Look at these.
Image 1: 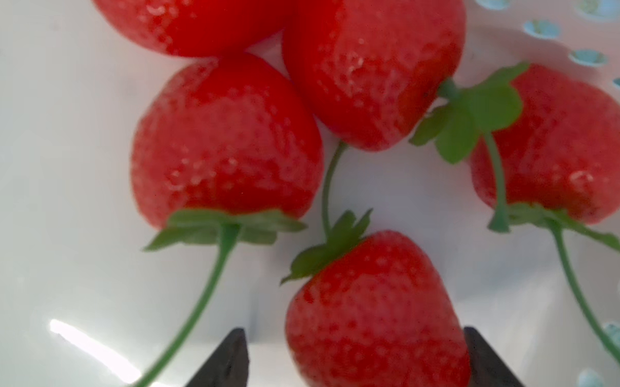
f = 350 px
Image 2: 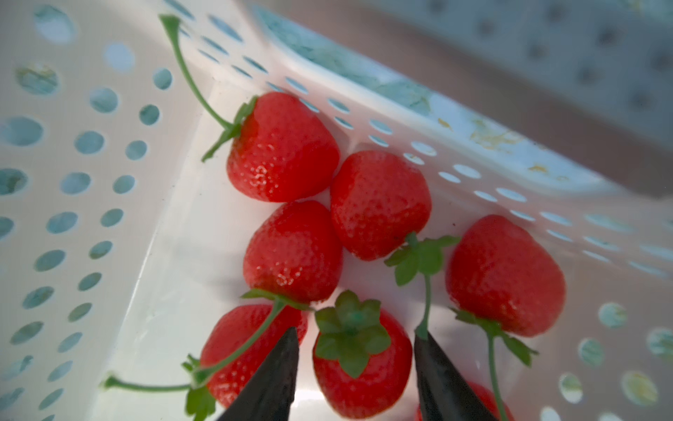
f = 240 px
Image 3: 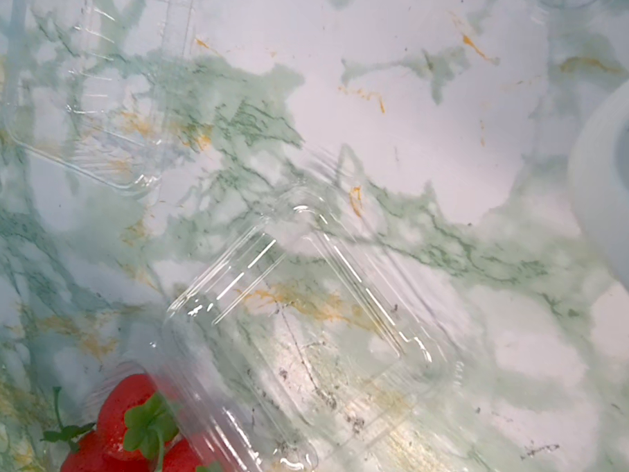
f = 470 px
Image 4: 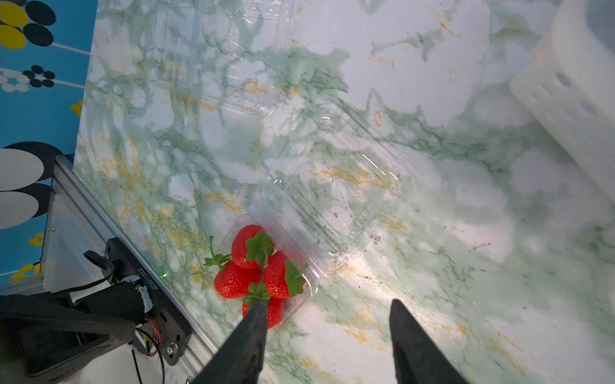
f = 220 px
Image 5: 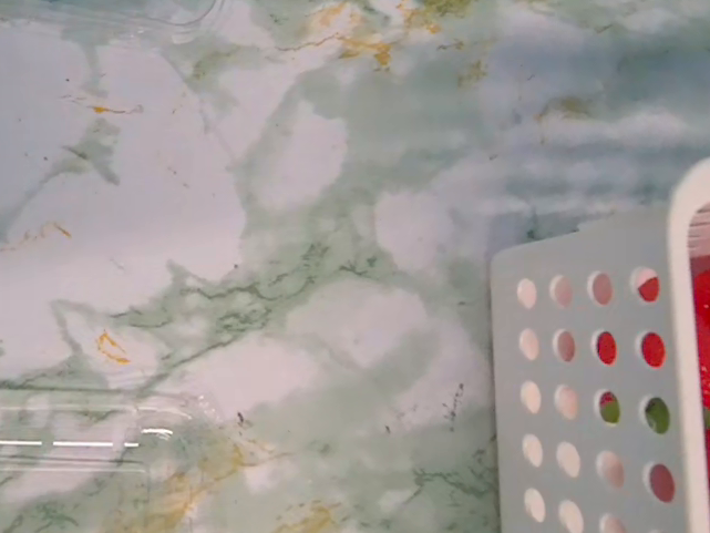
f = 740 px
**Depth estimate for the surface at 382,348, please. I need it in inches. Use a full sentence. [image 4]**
Relative to the camera, the surface at 382,348 sits at a depth of 7.4 inches.

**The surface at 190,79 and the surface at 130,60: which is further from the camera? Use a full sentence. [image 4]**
Of the surface at 190,79 and the surface at 130,60, the more remote from the camera is the surface at 130,60.

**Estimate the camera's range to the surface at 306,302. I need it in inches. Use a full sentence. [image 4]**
The image puts the surface at 306,302 at a depth of 8.6 inches.

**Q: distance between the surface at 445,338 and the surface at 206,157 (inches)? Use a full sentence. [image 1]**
A string stretched from the surface at 445,338 to the surface at 206,157 would measure 2.6 inches.

